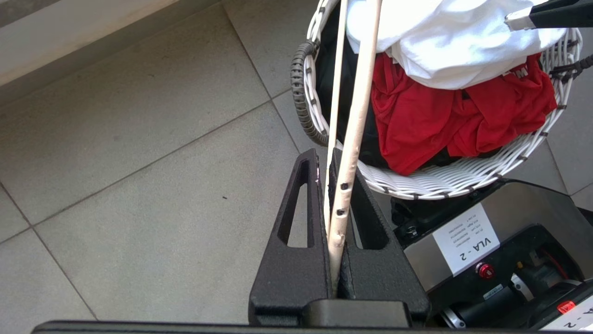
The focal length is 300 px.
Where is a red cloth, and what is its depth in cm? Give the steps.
Location: (468, 121)
Edge pixels: (375, 117), (552, 85)
Apparent span = √((552 − 375)² + (117 − 85)²) = 180 px
Actual span ≈ 22.4 cm
Distance from the camera = focal length × actual span ÷ apparent span = 300 × 22.4 ÷ 180 = 37.3 cm
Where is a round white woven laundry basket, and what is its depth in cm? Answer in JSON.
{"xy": [435, 182], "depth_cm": 44.4}
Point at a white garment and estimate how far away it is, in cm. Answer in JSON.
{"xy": [450, 38], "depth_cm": 31.2}
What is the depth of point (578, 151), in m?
0.805
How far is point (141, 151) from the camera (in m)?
0.669
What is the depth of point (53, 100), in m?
0.627
